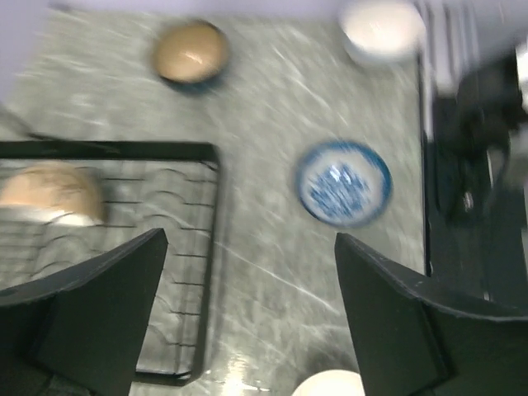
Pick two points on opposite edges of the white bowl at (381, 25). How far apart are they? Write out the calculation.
Physical span ≈ 12.0 cm
Edge pixels: (344, 37), (424, 25)
Span in pixels = √((424 − 344)² + (37 − 25)²) = 81 px
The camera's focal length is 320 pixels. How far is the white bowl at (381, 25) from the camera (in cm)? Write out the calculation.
Distance = focal length × physical span / span in pixels = 320 × 12.0 / 81 = 47.4 cm
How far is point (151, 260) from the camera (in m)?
0.132
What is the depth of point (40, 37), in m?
0.619
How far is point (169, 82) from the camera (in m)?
0.479
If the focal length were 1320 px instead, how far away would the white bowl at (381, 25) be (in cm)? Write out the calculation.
Distance = focal length × physical span / span in pixels = 1320 × 12.0 / 81 = 195.6 cm
